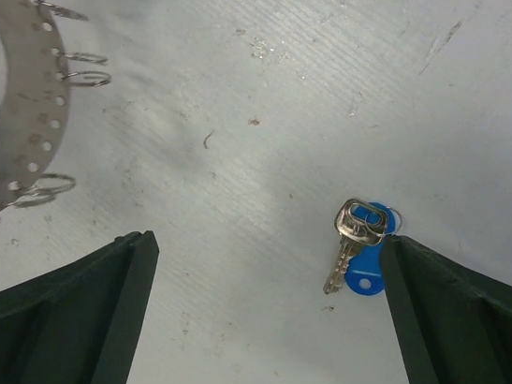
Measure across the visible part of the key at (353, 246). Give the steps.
Physical span ≈ 4.9 cm
Endpoints: (339, 289), (368, 203)
Span in pixels = √((368 − 339)² + (289 − 203)²) = 91 px
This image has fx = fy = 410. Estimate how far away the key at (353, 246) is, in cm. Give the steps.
Depth = focal length × physical span ÷ span in pixels = 410 × 4.9 ÷ 91 = 22.1 cm
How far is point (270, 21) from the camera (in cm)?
20.1
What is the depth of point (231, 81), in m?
0.211
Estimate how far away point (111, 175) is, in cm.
23.9
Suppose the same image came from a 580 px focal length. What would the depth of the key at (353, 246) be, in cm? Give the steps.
Depth = focal length × physical span ÷ span in pixels = 580 × 4.9 ÷ 91 = 31.2 cm
